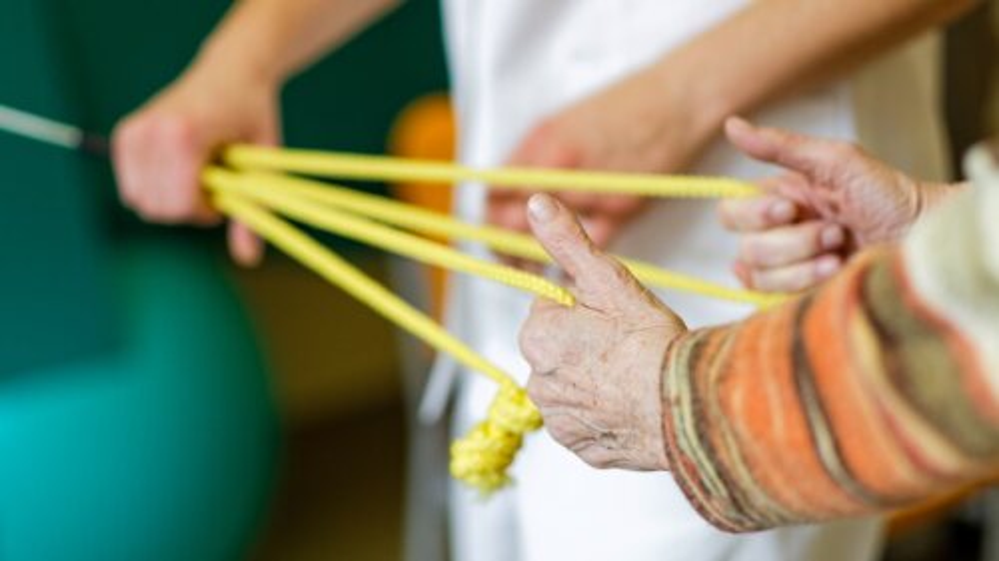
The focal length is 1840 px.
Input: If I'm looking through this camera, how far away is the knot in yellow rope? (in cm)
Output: Around 77.3 cm
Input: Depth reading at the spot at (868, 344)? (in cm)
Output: Around 60.0 cm
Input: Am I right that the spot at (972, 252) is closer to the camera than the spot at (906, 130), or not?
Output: Yes
